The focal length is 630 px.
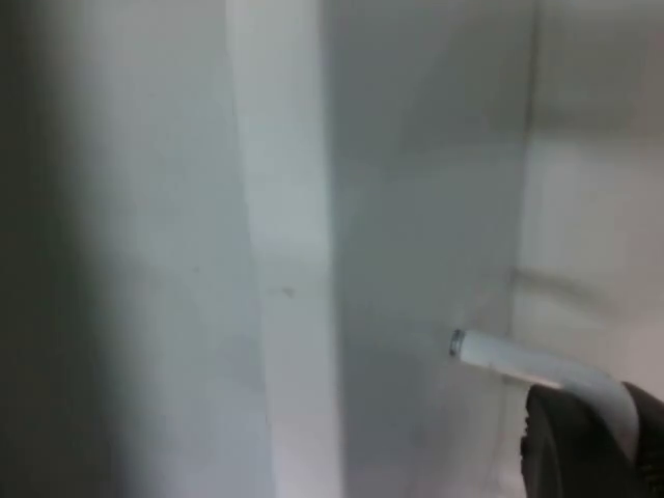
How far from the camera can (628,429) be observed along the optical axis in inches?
4.14

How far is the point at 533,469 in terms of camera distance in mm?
116

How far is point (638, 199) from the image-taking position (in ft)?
0.400

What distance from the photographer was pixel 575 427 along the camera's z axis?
0.329ft

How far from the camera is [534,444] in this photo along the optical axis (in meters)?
0.115

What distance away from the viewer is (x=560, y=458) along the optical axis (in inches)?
3.65

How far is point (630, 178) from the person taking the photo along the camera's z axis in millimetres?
121

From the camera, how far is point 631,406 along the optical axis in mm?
107

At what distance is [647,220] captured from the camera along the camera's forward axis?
12.2 centimetres
